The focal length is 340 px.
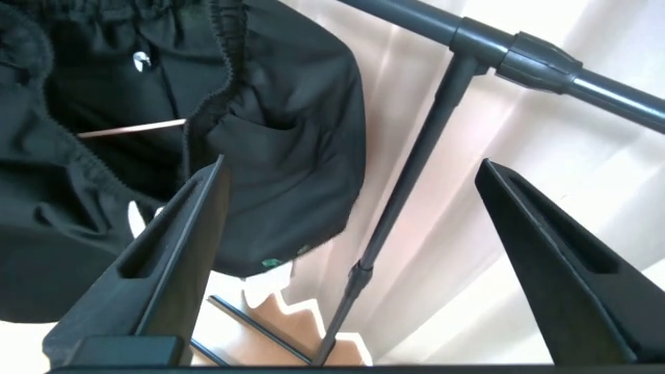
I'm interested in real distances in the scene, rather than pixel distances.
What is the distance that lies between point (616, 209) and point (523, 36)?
398 millimetres

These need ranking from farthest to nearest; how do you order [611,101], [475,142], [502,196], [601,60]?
[475,142] > [601,60] > [611,101] > [502,196]

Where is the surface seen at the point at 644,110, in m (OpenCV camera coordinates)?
(0.212, -0.050, 0.223)

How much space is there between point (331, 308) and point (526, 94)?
985 mm

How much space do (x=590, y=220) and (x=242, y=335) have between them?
3.480 ft

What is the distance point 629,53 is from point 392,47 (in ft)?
0.892

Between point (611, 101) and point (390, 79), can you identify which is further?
point (390, 79)

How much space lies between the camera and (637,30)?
1.143 feet

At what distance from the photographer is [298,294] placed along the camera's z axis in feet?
4.197

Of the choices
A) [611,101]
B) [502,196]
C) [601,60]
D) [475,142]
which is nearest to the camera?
[502,196]

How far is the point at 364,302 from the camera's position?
1081 millimetres

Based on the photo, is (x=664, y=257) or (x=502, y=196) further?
(x=664, y=257)

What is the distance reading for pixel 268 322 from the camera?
1.197 meters

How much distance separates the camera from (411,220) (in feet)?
2.425

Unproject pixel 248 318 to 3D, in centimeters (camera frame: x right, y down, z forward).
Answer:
(-28.6, 46.9, 117.5)

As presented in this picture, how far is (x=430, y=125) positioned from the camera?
0.304 meters

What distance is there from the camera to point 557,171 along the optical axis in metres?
0.490

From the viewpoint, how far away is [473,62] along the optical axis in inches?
9.98

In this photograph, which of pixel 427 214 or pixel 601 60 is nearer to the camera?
pixel 601 60

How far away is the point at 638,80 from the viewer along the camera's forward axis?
1.221ft

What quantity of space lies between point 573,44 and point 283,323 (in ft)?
3.775

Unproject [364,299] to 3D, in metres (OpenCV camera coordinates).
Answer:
(0.109, 0.365, 1.066)

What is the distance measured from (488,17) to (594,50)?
123mm
